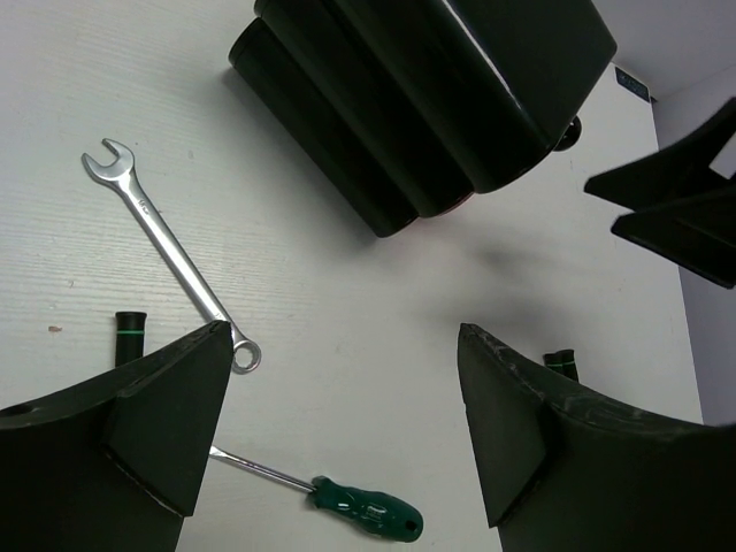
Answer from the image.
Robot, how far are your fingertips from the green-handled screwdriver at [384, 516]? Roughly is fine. Distance from the claw tips to the green-handled screwdriver at [384, 516] is estimated at 25 cm.
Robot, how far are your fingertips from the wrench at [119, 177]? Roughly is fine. Distance from the claw tips to the wrench at [119, 177] is estimated at 24 cm.
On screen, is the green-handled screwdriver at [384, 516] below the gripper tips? Yes.
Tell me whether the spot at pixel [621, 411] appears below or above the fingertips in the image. The spot at pixel [621, 411] appears below the fingertips in the image.
